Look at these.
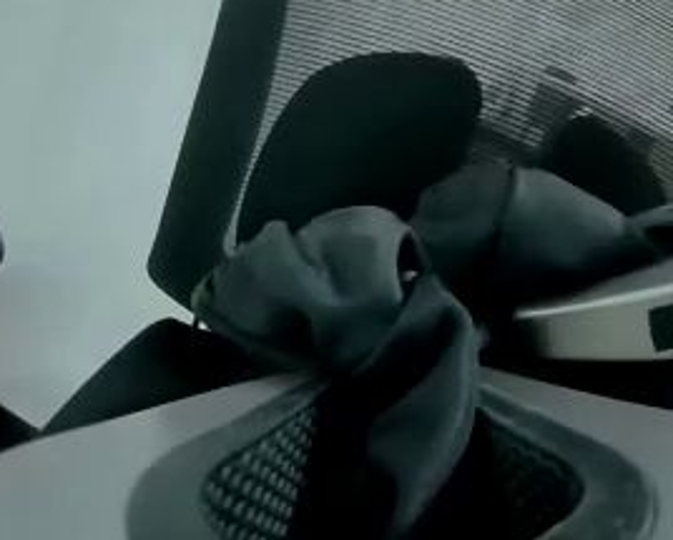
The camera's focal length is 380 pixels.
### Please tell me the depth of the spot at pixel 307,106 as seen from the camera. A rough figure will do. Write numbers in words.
Twenty-four centimetres.

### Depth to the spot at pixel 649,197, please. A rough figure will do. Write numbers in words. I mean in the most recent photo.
Twenty-one centimetres.

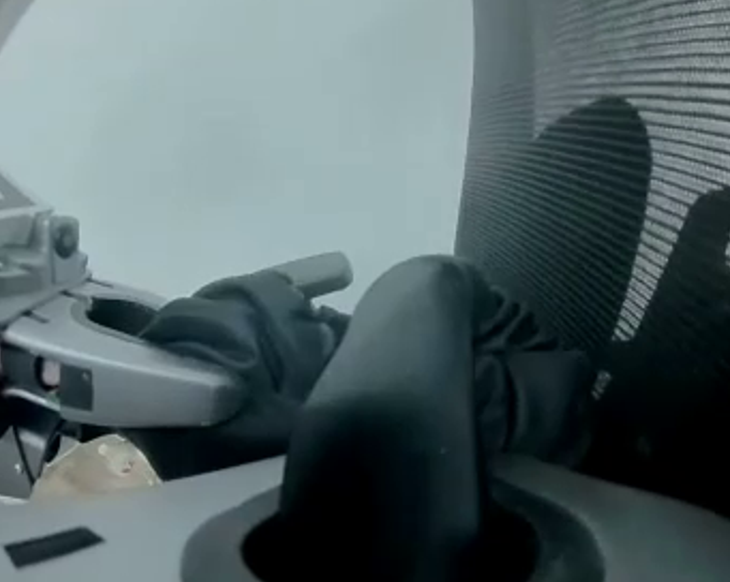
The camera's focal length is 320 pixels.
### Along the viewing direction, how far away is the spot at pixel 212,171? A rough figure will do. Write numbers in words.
Forty-nine centimetres.

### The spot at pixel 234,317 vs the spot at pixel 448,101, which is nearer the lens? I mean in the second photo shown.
The spot at pixel 234,317.

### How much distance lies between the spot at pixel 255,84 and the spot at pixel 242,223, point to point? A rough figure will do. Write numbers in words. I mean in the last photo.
Twenty-three centimetres.

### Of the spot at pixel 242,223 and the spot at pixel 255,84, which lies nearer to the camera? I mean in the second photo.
The spot at pixel 255,84.

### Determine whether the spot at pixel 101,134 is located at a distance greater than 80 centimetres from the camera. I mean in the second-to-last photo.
No.

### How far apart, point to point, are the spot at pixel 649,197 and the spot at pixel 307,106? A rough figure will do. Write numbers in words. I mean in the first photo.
Twenty-five centimetres.

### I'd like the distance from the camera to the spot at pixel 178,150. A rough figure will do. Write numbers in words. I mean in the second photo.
Forty-eight centimetres.

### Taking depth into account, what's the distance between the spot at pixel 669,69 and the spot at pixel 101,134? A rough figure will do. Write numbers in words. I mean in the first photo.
Fifty-one centimetres.

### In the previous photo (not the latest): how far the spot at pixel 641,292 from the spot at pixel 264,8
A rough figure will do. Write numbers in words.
Twenty-eight centimetres.

